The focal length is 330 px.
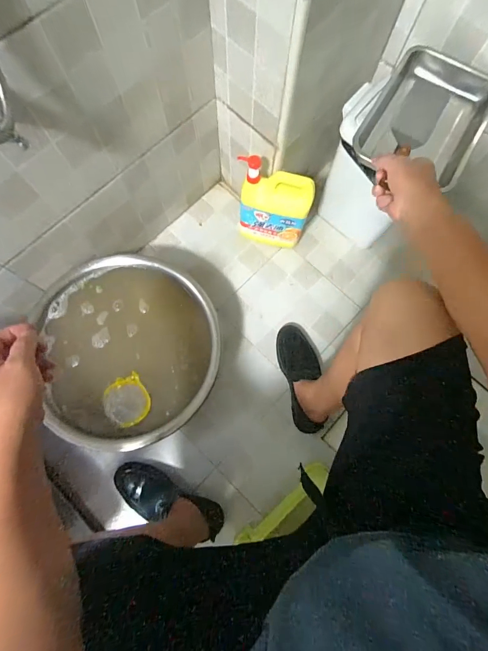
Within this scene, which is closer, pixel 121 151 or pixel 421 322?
pixel 421 322

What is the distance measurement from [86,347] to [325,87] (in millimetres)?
814

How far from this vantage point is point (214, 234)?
1.021 m

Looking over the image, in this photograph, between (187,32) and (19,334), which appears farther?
(187,32)

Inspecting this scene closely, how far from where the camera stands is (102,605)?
0.385 meters

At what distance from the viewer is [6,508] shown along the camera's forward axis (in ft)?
1.167

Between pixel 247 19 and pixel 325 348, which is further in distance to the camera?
pixel 325 348

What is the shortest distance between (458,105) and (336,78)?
0.272 metres

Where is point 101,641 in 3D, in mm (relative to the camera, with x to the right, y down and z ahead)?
(-160, 355, 368)

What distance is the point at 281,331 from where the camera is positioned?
91.7 centimetres

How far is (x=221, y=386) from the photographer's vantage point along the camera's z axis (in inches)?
37.35

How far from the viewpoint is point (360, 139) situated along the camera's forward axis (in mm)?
653

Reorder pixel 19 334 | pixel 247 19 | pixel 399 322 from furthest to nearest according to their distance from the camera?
pixel 247 19, pixel 399 322, pixel 19 334

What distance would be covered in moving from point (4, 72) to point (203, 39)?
388 millimetres

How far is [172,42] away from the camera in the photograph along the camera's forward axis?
0.606m

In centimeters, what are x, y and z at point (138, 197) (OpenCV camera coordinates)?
(-26.7, -32.3, 83.2)

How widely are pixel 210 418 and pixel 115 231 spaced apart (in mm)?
571

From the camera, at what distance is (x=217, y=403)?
94.3 centimetres

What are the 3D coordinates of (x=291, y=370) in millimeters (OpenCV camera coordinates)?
(131, 124, 904)

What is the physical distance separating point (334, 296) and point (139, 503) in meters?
0.755

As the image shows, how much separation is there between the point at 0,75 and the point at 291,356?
0.770 meters

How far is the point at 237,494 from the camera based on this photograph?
0.889 meters

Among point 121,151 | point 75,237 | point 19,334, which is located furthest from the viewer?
point 75,237
